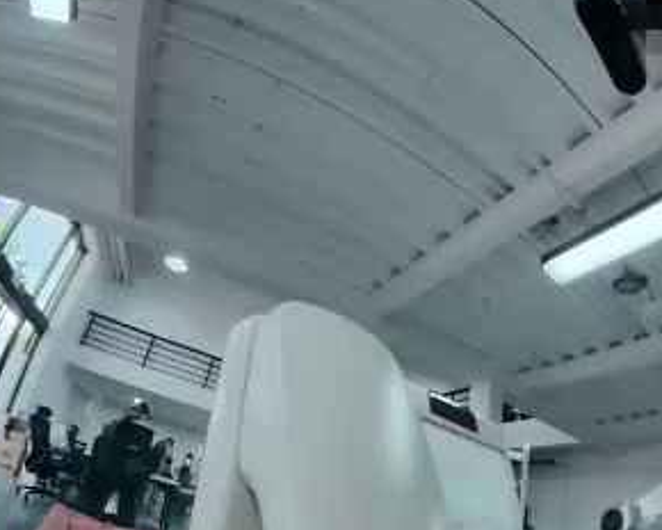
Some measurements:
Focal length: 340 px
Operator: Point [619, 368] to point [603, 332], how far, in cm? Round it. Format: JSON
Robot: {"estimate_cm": 41}
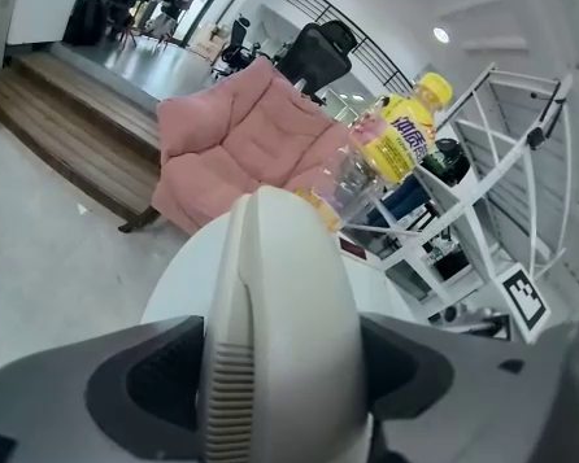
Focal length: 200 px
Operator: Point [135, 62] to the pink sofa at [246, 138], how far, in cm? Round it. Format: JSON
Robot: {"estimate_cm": 195}
